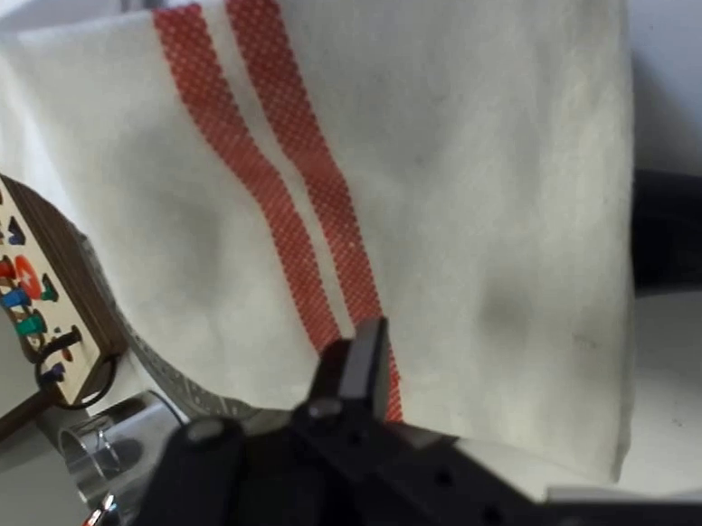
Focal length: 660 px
- Which one is closer up, pixel (52, 221) or pixel (297, 4)?
A: pixel (52, 221) B: pixel (297, 4)
- B: pixel (297, 4)
- How far back from the lens is pixel (286, 286)?
A: 95 mm B: 194 mm
- B: 194 mm
- Which object, pixel (267, 474) or pixel (118, 41), has more distance to the camera?
A: pixel (118, 41) B: pixel (267, 474)
- A: pixel (118, 41)
- How far away does pixel (324, 417) sit from the point where this was shot?
A: 115 mm B: 32 mm C: 17 mm D: 61 mm
- A: 115 mm
- How far does pixel (413, 52) lie from the point of view of this shot?
A: 424 mm B: 247 mm C: 84 mm D: 144 mm
- D: 144 mm
- Roughly how far is pixel (413, 52) from pixel (297, 4) in the actual scene?
A: 26 mm B: 53 mm C: 6 mm D: 13 mm
- A: 26 mm
- Estimate the real-world distance between pixel (267, 474) and pixel (118, 41).
A: 90 mm B: 47 mm C: 24 mm
- A: 90 mm
